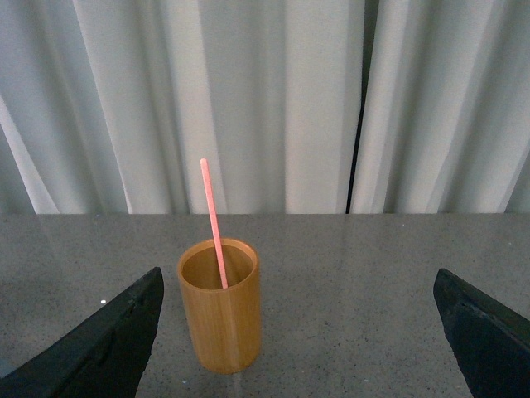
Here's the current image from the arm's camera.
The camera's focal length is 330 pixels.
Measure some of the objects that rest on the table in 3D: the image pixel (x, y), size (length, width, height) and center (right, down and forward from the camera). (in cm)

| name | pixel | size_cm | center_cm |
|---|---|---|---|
| brown cup | [224, 325] | [7.7, 7.4, 12.9] | [-4.5, 12.1, 35.8] |

